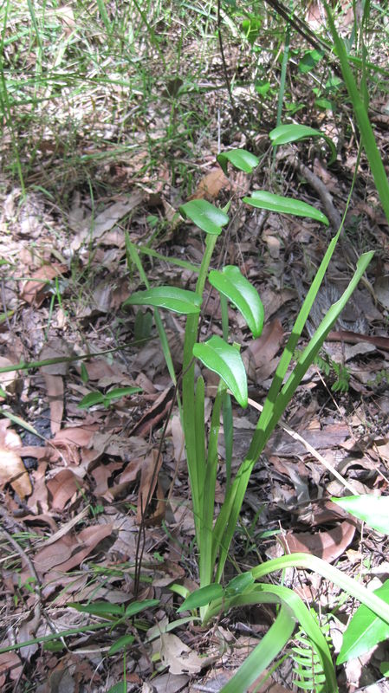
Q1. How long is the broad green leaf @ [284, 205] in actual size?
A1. 0.085 meters

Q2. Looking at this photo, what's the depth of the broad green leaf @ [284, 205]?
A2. 0.736 meters

